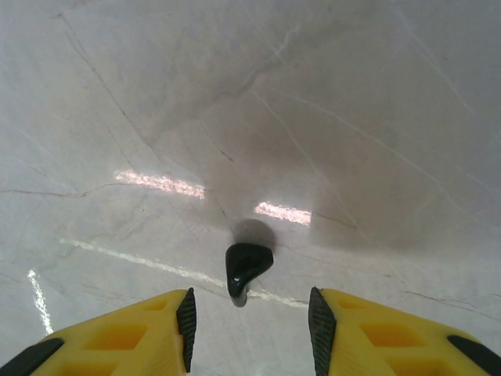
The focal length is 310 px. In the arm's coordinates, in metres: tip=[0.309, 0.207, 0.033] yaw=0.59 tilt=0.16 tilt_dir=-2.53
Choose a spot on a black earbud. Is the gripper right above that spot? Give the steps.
Black earbud: at (247, 260)
Where the gripper would land: (257, 274)
Offset right in the picture ≈ -0.004 m
Offset up in the picture ≈ 0.005 m
Picture right, in the arm's axes = (cos(yaw), sin(yaw)) = (cos(0.59), sin(0.59)) = (0.831, 0.556)
Picture up, in the arm's axes = (-sin(yaw), cos(yaw)) = (-0.556, 0.831)
Move = offset right × picture right + offset up × picture up = -0.004 × (0.831, 0.556) + 0.005 × (-0.556, 0.831) = (-0.006, 0.002) m
Target = tip + move = (0.309, 0.207) + (-0.006, 0.002) = (0.303, 0.209) m
Distance to move = √((-0.006)² + 0.002²) = 0.006 m
Lined up (within 0.02 m)? 0.006 < 0.02, so yes
